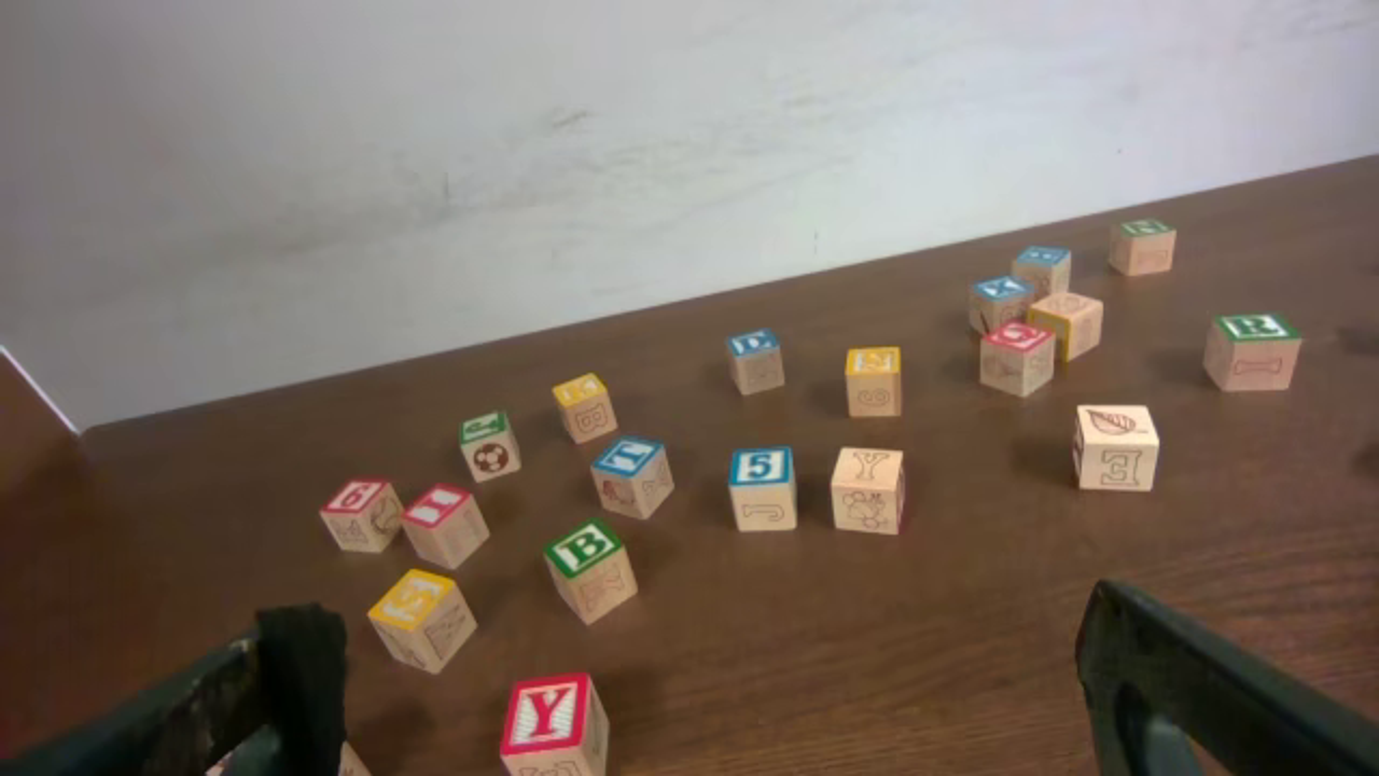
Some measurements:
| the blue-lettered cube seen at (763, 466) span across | 3.1cm |
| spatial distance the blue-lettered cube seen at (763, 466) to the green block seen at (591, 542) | 9.2cm |
